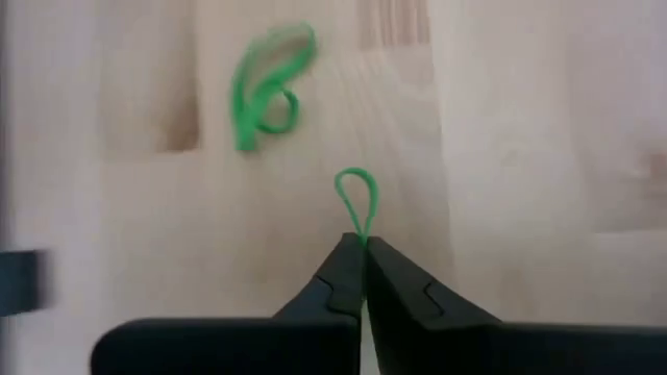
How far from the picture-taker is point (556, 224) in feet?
0.39

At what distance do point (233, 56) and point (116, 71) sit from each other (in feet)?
0.17

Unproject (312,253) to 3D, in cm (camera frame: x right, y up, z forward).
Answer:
(-0.8, -2.4, 12.7)

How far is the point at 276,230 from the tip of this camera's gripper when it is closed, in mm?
38

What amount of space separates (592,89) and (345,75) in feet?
0.29

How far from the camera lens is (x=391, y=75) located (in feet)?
0.42

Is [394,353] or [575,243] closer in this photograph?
[394,353]

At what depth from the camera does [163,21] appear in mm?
138

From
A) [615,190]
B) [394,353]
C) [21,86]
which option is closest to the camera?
[394,353]

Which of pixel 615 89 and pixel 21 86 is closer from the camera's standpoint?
pixel 615 89

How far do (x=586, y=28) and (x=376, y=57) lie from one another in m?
0.08

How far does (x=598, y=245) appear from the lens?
11.7cm

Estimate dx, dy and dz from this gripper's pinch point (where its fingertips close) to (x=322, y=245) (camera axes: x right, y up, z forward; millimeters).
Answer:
(-15, -2, 17)

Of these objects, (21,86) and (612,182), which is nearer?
(612,182)

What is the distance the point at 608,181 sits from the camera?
0.12 meters

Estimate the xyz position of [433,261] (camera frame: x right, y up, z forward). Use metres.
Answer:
(0.036, -0.026, 0.122)

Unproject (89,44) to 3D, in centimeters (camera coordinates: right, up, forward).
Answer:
(-10.4, 6.2, 14.2)

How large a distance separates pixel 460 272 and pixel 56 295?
0.525 ft

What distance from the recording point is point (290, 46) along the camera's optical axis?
13.2 centimetres

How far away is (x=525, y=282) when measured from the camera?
4.66 inches

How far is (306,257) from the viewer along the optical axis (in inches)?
5.00

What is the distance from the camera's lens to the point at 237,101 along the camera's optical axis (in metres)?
0.13

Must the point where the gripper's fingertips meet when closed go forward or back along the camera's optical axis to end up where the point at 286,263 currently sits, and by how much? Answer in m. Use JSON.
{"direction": "forward", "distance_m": 0.019}

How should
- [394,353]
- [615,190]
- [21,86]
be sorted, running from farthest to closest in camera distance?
[21,86]
[615,190]
[394,353]

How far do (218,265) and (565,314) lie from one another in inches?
4.99

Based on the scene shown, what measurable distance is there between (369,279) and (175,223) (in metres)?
0.09

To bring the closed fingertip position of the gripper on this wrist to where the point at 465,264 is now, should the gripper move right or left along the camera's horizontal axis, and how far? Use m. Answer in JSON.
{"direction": "right", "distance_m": 0.036}
